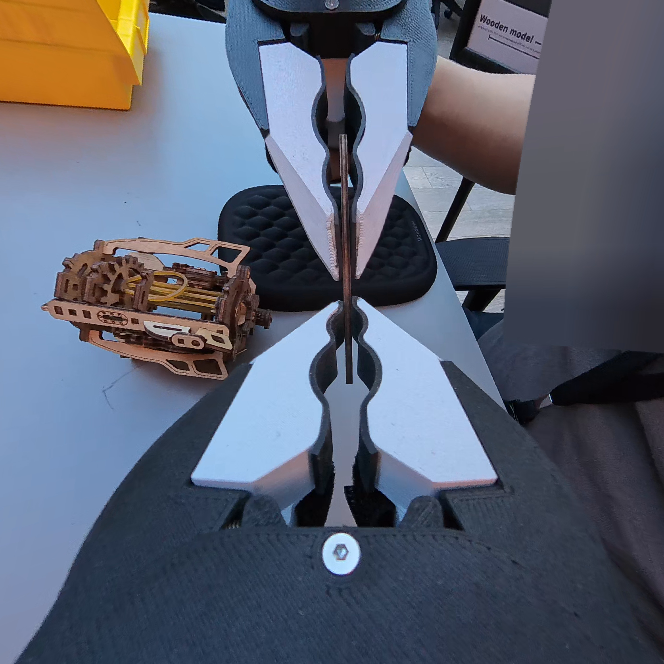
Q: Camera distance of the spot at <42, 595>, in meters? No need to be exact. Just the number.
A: 0.16
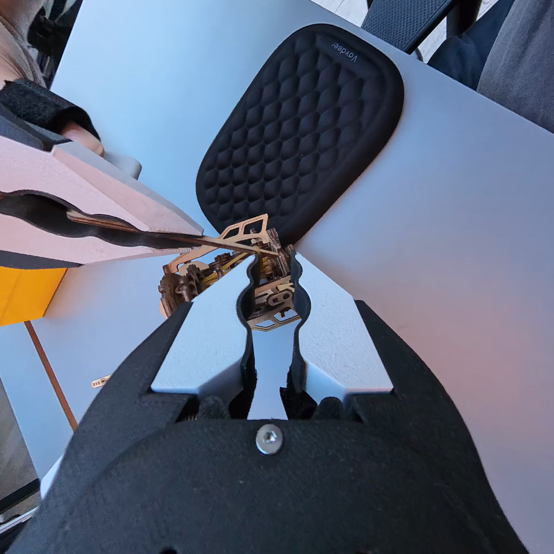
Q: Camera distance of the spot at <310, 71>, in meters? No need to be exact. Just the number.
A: 0.18
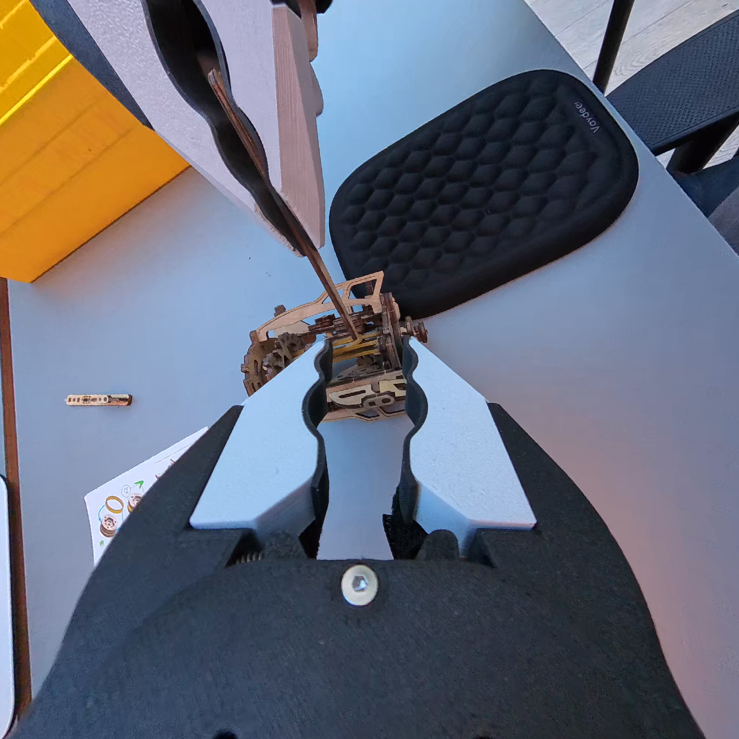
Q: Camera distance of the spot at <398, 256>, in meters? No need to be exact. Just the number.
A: 0.20
